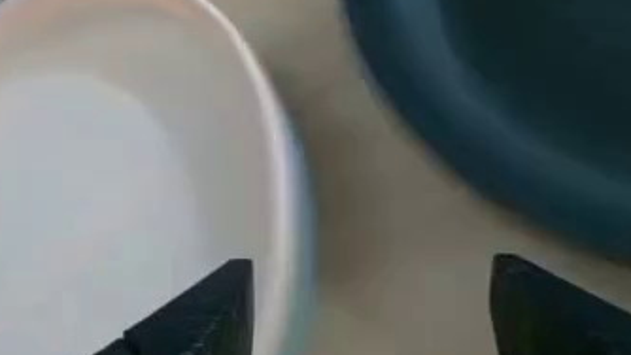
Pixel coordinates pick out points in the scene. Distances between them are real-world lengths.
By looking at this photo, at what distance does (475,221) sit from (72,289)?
12.1cm

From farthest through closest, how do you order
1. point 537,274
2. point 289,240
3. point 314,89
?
point 314,89 → point 289,240 → point 537,274

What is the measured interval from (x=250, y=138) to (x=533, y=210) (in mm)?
72

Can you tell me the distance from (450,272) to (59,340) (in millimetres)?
118

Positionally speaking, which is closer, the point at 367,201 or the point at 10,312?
the point at 367,201

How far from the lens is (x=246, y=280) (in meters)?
0.10

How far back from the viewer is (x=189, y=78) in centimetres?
17.4

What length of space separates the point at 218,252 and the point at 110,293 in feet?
0.13

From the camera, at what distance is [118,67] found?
0.19m

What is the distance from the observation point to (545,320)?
0.08 metres

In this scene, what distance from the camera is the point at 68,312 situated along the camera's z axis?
0.18 m

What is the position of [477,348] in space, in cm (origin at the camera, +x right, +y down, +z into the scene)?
(3.8, 4.1, 14.6)

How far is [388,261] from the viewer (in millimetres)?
160

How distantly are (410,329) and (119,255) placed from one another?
8.8 cm

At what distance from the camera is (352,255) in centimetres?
16.4

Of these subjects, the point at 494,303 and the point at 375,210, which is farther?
the point at 375,210

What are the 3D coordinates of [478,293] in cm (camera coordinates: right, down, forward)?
(4.0, 2.8, 14.9)

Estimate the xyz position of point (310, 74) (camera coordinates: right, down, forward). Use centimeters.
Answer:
(-0.1, -3.1, 18.7)

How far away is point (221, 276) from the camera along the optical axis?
94mm

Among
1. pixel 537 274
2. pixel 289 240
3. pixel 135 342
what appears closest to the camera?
pixel 135 342

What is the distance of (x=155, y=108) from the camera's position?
18.4cm

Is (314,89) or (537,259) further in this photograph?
(314,89)
